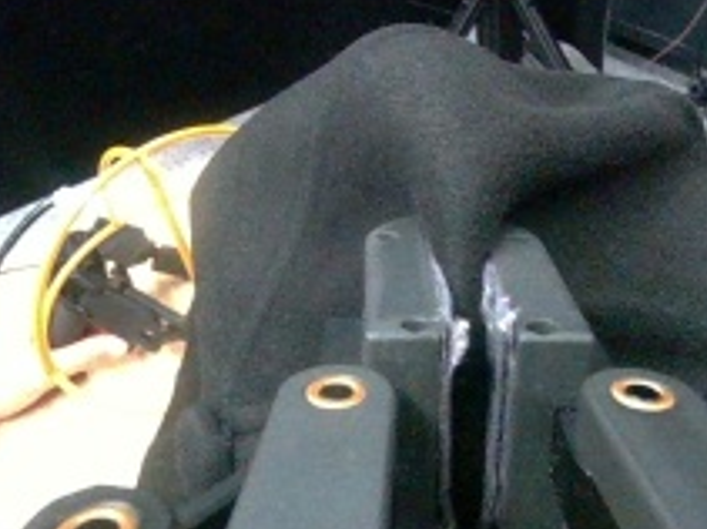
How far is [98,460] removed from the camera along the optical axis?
524 mm

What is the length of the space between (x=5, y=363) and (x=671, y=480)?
0.553 metres

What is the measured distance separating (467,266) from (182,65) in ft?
4.852

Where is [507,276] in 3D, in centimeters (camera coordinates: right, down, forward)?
(1.9, 0.1, 9.1)

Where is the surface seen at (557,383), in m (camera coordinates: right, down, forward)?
(0.022, 0.013, 0.078)

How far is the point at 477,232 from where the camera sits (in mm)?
101

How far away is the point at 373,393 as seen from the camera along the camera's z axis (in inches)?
2.88

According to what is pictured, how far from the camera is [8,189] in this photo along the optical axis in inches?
57.78

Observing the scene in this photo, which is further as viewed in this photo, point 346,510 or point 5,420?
point 5,420

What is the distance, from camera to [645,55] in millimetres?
1785

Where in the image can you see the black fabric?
[470,118]

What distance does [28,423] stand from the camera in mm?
558

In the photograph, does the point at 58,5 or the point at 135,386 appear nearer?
the point at 135,386

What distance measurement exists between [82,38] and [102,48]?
4.2 centimetres

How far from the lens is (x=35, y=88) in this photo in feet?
4.455

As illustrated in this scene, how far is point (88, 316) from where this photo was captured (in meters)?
0.521

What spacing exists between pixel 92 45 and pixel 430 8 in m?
0.762

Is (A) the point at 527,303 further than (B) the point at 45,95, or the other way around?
(B) the point at 45,95
